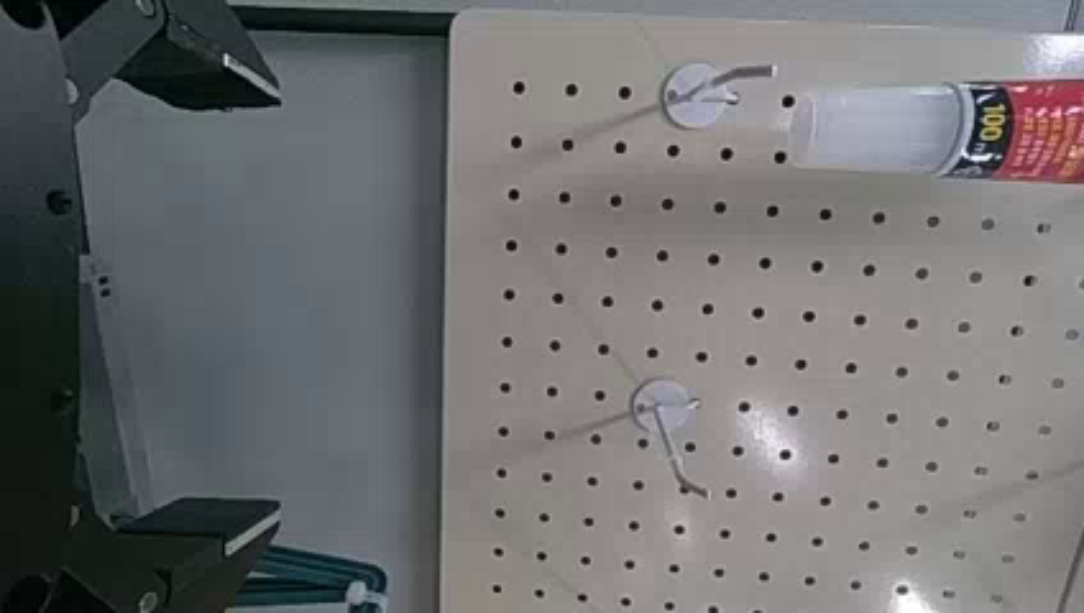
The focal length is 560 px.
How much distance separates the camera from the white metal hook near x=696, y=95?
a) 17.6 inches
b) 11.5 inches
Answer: b)
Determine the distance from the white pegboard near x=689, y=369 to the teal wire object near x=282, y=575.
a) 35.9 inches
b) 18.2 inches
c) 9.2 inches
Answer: c)
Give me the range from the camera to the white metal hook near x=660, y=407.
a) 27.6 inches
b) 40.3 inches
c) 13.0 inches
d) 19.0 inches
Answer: c)
